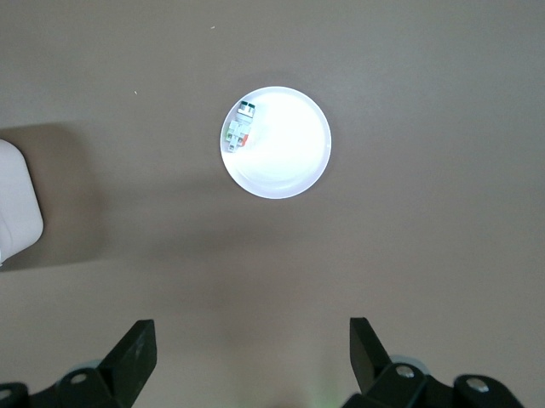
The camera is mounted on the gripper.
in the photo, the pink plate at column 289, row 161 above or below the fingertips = above
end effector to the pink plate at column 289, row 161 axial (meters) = 0.42
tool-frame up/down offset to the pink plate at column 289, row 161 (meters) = 0.09 up
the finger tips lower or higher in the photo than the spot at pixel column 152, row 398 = higher
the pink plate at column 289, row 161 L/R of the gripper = right
